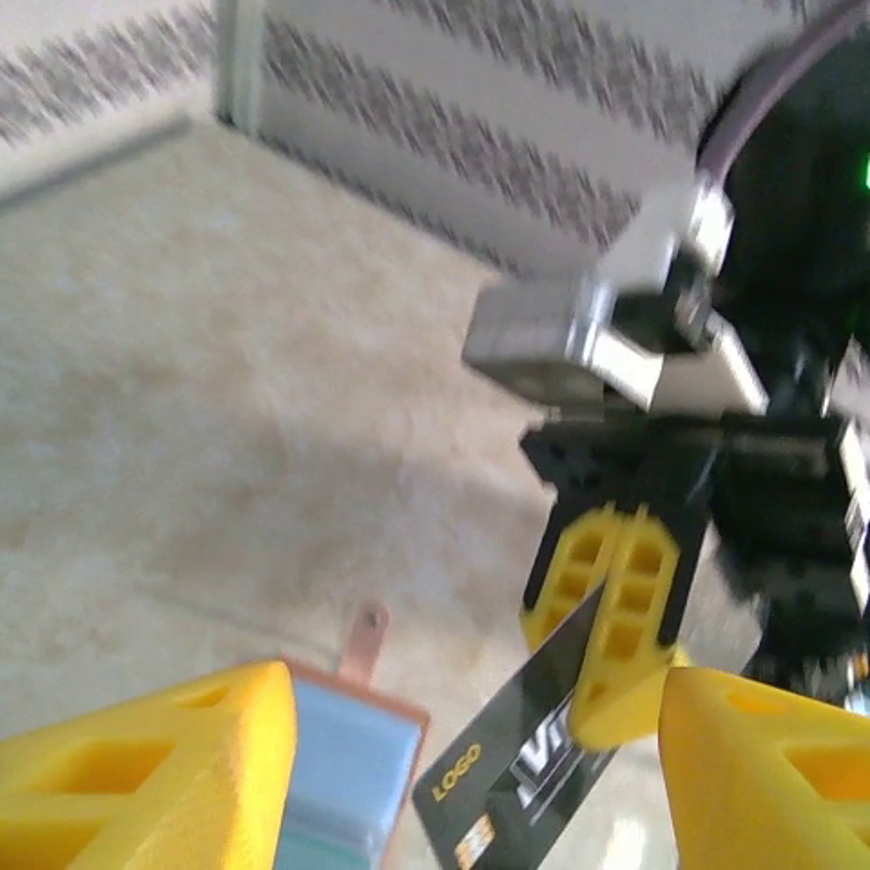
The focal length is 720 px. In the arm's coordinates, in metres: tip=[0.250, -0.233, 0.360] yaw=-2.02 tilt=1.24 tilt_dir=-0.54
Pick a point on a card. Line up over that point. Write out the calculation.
Card: pixel (512, 769)
Going straight down, the gripper lands: below the picture
Error right in the picture ≈ 0.033 m
Error up in the picture ≈ 0.023 m
Picture right, in the arm's axes = (cos(yaw), sin(yaw)) = (cos(-2.02), sin(-2.02)) = (-0.434, -0.901)
Picture up, in the arm's axes = (-sin(yaw), cos(yaw)) = (0.901, -0.434)
Move = error right * picture right + error up * picture up = 0.033 * (-0.434, -0.901) + 0.023 * (0.901, -0.434) = (0.006, -0.040) m
New position = tip + move = (0.250, -0.233) + (0.006, -0.040) = (0.256, -0.273) m
Distance to move = sqrt(0.006^2 + (-0.040)^2) = 0.040 m
Lined up before the move (within 0.02 m)? 0.040 >= 0.02, so no
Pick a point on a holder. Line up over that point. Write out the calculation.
Holder: pixel (339, 769)
Going straight down, the gripper lands: below the picture
Error right in the picture ≈ 0.015 m
Error up in the picture ≈ 0.104 m
Picture right, in the arm's axes = (cos(yaw), sin(yaw)) = (cos(-2.02), sin(-2.02)) = (-0.434, -0.901)
Picture up, in the arm's axes = (-sin(yaw), cos(yaw)) = (0.901, -0.434)
Move = error right * picture right + error up * picture up = 0.015 * (-0.434, -0.901) + 0.104 * (0.901, -0.434) = (0.087, -0.059) m
New position = tip + move = (0.250, -0.233) + (0.087, -0.059) = (0.337, -0.292) m
Distance to move = sqrt(0.087^2 + (-0.059)^2) = 0.105 m
Lined up before the move (within 0.02 m)? 0.105 >= 0.02, so no
